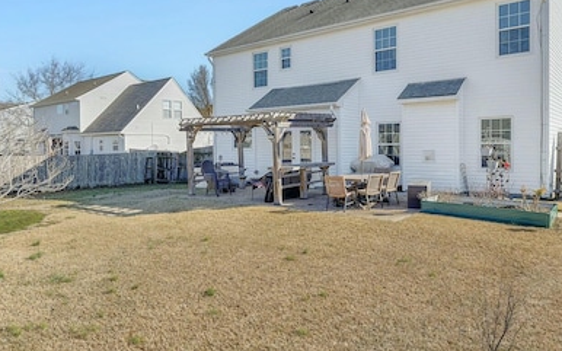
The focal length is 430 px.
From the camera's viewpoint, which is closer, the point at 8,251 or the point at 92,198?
the point at 8,251

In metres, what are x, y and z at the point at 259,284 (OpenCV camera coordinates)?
(-0.30, 1.46, 5.80)

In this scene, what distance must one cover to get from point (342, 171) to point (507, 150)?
17.7 ft

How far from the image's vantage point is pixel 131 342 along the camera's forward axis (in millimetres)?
4154

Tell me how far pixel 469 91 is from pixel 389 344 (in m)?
11.5

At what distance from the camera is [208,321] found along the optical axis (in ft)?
15.3

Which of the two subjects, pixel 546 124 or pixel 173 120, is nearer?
pixel 546 124

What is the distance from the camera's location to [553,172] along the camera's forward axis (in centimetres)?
1318

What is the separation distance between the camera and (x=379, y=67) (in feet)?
51.3

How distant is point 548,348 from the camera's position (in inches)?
161

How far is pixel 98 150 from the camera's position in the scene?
105 ft

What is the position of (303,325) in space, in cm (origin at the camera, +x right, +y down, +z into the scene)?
(23, 156, 455)

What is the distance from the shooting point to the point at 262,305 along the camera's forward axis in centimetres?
509

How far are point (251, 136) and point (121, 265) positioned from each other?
13235 mm

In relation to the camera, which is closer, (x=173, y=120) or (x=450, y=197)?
(x=450, y=197)

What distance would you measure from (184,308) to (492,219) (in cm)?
763

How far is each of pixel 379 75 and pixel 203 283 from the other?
11928mm

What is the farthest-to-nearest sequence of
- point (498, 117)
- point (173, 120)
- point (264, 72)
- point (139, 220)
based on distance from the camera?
1. point (173, 120)
2. point (264, 72)
3. point (498, 117)
4. point (139, 220)

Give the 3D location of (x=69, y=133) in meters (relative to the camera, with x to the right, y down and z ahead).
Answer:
(-16.55, -3.31, 32.42)

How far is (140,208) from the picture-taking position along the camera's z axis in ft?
41.5

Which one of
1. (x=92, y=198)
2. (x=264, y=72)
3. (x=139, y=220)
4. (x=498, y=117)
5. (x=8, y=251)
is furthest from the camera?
(x=264, y=72)

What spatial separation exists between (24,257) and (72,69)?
53.3m

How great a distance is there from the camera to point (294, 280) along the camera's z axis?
235 inches
